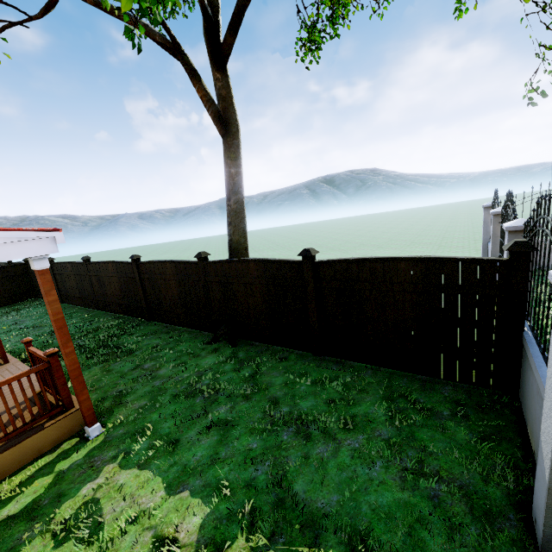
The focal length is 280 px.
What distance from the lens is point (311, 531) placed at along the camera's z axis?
2660 millimetres

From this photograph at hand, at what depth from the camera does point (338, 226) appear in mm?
41125

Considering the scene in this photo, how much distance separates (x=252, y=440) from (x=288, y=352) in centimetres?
239

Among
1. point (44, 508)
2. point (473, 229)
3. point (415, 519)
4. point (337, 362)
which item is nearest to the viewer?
point (415, 519)

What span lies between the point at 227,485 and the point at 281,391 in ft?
5.80

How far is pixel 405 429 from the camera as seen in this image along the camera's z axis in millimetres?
3688

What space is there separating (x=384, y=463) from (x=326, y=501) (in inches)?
32.7

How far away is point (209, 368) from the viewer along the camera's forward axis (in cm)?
581

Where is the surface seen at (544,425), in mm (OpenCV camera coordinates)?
(2215, 1234, 2275)

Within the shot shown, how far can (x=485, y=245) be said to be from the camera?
1004 centimetres

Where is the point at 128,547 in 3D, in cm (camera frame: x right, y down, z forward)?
(-146, 268, 273)

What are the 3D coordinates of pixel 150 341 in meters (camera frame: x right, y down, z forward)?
(-3.46, 1.80, 7.62)

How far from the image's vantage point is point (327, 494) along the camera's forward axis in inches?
117

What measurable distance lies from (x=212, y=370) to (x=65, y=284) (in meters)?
10.9

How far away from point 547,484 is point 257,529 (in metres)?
2.52

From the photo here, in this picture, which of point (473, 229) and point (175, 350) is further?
point (473, 229)

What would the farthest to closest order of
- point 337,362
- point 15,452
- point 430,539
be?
point 337,362 > point 15,452 > point 430,539

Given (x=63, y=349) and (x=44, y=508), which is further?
(x=63, y=349)

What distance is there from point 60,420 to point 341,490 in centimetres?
422

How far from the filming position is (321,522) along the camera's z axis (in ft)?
8.79

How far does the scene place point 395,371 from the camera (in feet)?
16.2

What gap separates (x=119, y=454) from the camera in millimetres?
3873

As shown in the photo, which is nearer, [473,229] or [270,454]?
[270,454]
